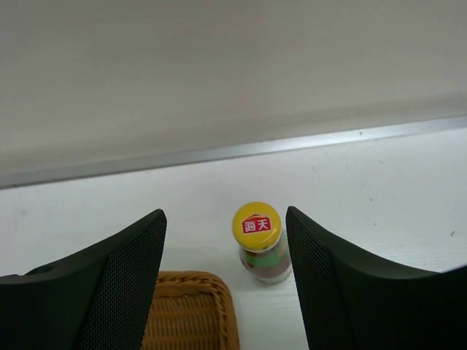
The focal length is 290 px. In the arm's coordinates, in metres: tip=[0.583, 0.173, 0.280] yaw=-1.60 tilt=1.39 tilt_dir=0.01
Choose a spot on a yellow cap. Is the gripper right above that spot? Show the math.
Yellow cap: at (257, 222)
Spot straight below the gripper: (241, 240)
Gap right in the image: about 0.011 m
Gap up in the image: about 0.011 m
Image right, in the arm's axes = (cos(yaw), sin(yaw)) = (cos(-1.60), sin(-1.60)) = (-0.029, -1.000)
Image up, in the arm's axes = (-sin(yaw), cos(yaw)) = (1.000, -0.029)
Move = gap right * image right + gap up * image up = 0.011 * (-0.029, -1.000) + 0.011 * (1.000, -0.029) = (0.011, -0.011) m
New position = tip + move = (0.583, 0.173) + (0.011, -0.011) = (0.594, 0.162) m
Length of the move = sqrt(0.011^2 + (-0.011)^2) = 0.016 m
Lined up (within 0.02 m)? 0.016 < 0.02, so yes
